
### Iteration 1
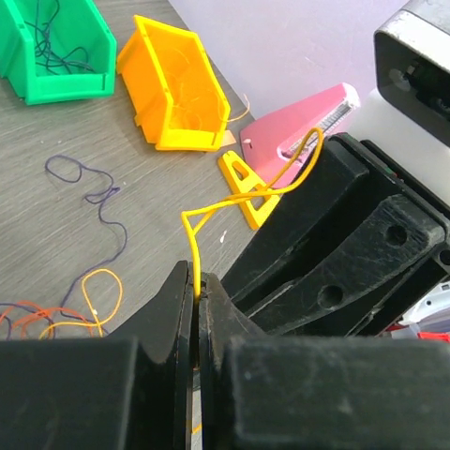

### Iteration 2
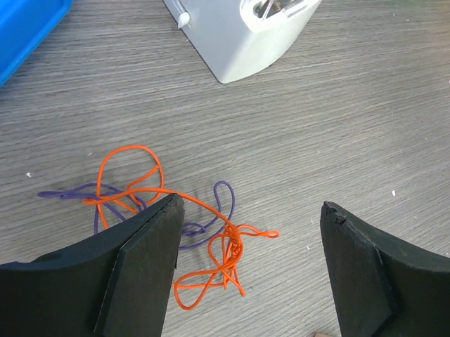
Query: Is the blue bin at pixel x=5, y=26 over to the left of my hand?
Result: yes
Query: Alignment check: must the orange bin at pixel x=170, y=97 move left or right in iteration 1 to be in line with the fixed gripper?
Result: right
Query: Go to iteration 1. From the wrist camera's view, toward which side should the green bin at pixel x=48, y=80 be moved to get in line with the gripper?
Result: right
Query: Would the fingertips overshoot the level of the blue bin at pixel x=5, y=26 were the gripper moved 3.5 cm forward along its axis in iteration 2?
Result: no
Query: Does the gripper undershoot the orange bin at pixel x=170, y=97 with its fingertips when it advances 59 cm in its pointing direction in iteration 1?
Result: no
